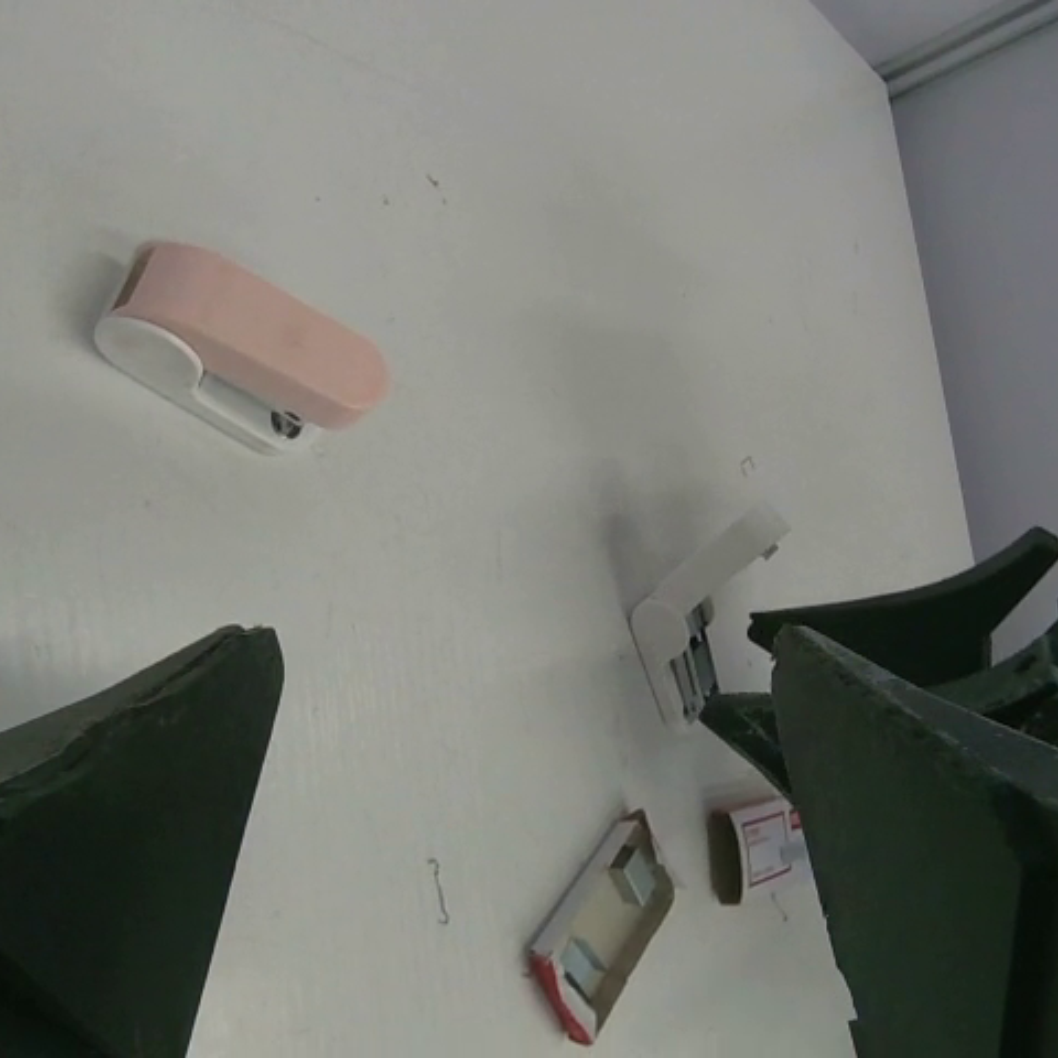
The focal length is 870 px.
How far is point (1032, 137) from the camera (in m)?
0.745
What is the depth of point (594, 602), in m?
0.342
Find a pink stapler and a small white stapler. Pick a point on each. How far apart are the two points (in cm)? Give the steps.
Pink stapler: pixel (197, 329), depth ~ 19.7 cm
Small white stapler: pixel (673, 618), depth ~ 34.3 cm
Gap in the image plane ~ 15.7 cm
Depth gap = 34.3 - 19.7 = 14.6 cm
Distance = sqrt(gap in the image plane**2 + depth gap**2) = sqrt(15.7**2 + 14.6**2) = 21.4 cm
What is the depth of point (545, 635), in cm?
31.8
